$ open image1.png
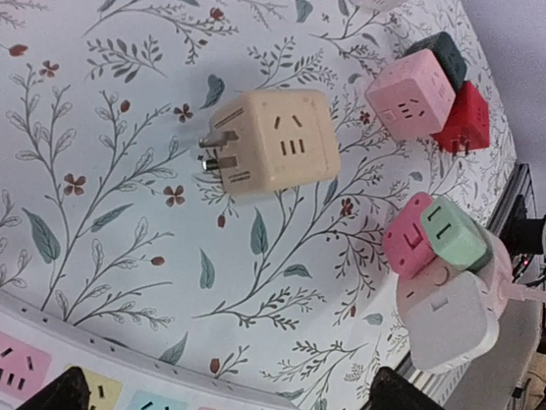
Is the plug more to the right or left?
right
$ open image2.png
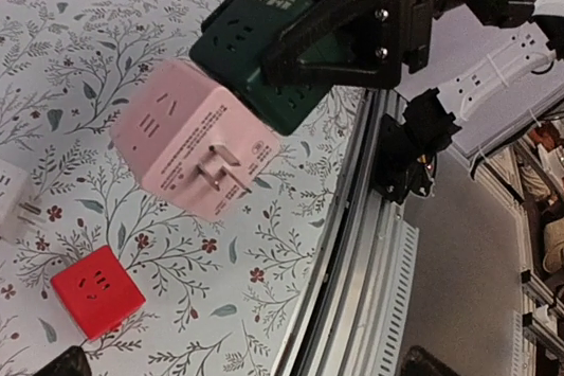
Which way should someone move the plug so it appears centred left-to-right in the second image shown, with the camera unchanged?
right
